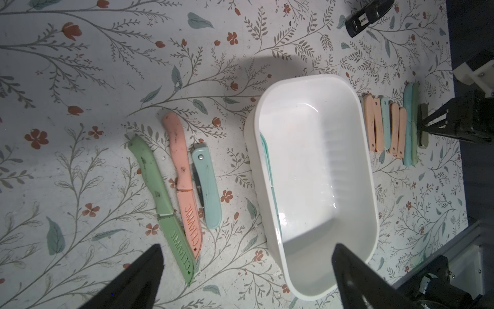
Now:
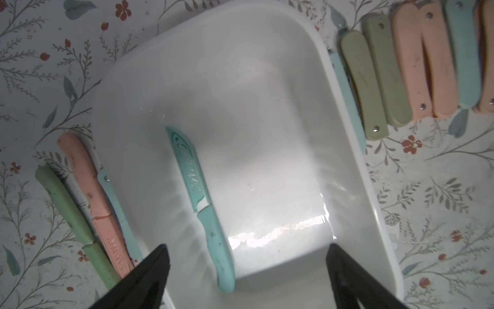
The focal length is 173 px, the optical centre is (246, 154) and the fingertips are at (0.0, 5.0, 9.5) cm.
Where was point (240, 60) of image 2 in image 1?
[301, 98]
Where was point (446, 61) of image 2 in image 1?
[381, 126]
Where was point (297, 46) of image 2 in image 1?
[344, 105]
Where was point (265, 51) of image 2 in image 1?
[317, 98]
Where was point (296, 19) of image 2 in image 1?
[353, 94]
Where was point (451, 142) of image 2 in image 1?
[379, 165]
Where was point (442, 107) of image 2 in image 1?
[379, 147]
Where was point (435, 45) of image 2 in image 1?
[377, 118]
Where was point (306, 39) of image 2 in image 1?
[354, 105]
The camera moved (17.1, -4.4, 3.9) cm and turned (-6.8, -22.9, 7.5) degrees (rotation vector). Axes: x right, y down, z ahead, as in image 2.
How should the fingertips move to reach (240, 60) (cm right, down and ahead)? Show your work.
Match in image 1: (301, 98)
Lens distortion: small
Corrected for the turn = (301, 98) rotated by (6.8, 22.9, -7.5) degrees = (387, 42)
Shift in x = 387 - 240 = 147 px
Pixels from centre = 387 - 246 = 141 px
Depth = (focal length × move right - pixels from centre × move ahead) / shift = (173 × 17.1 - 141 × 3.9) / 147 = (2958.3 - 549.9) / 147 = 2408.4 / 147 = 16.4 cm
Right of the camera ≈ -0.6 cm
Down from the camera ≈ -8.3 cm
From the fingertips = (right, down, depth) - fingertips = (-0.6, -8.3, 16.4) - (0.0, 5.0, 9.5) = (-0.6, -13.3, 6.9) cm
Would the fingertips close on that exact spot? no
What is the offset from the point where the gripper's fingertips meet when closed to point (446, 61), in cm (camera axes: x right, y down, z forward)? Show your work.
Match in image 1: (381, 126)
Lens distortion: small
Corrected for the turn = (381, 126) rotated by (6.8, 22.9, -7.5) degrees = (558, 43)
Shift in x = 558 - 446 = 112 px
Pixels from centre = 558 - 246 = 312 px
Depth = (focal length × move right - pixels from centre × move ahead) / shift = (173 × 17.1 - 312 × 3.9) / 112 = (2958.3 - 1216.8) / 112 = 1741.5 / 112 = 15.5 cm
Right of the camera ≈ 17.9 cm
Down from the camera ≈ -7.8 cm
From the fingertips = (right, down, depth) - fingertips = (17.9, -7.8, 15.5) - (0.0, 5.0, 9.5) = (17.9, -12.8, 6.0) cm
Would the fingertips close on that exact spot? no
